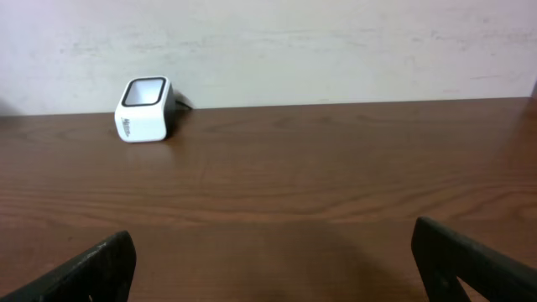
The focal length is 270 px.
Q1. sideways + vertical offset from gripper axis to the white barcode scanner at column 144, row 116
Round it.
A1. left by 21 cm; down by 7 cm

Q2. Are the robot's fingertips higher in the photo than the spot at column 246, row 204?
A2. no

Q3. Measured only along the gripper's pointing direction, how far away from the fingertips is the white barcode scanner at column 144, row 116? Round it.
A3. 38 cm

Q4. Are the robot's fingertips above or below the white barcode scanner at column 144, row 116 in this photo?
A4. below

